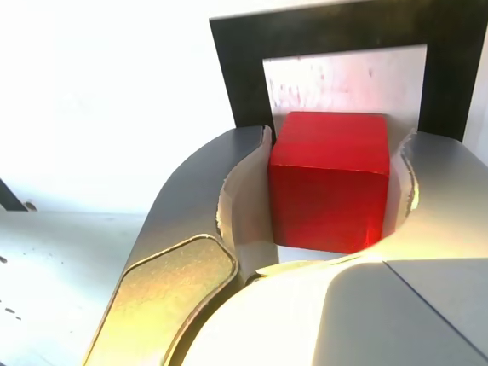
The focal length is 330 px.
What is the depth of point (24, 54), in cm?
15.3
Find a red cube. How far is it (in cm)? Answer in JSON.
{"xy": [330, 157], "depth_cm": 11.2}
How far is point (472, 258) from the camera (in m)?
0.06
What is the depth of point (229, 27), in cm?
12.7
